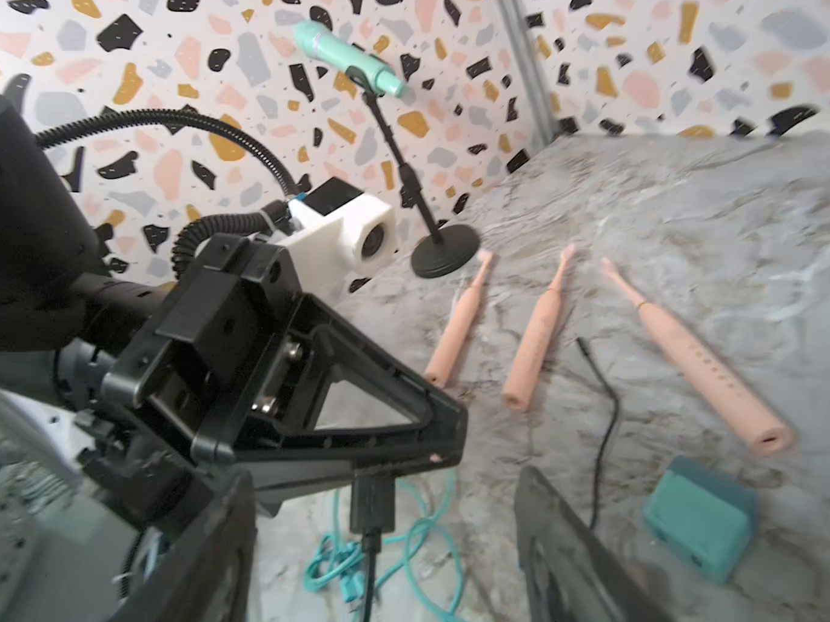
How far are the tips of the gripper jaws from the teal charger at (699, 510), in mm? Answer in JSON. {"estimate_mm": 235}
